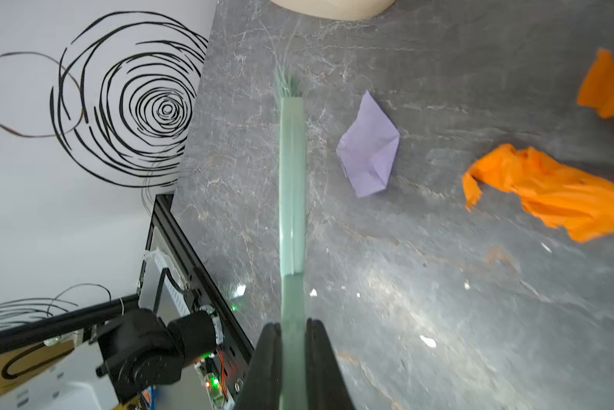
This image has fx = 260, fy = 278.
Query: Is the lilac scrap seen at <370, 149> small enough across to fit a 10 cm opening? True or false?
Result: true
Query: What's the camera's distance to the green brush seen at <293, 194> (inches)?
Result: Close to 3.7 in.
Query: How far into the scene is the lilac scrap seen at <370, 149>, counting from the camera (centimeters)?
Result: Its depth is about 24.5 cm.
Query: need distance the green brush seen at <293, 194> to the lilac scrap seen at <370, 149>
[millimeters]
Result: My estimate is 171 mm.
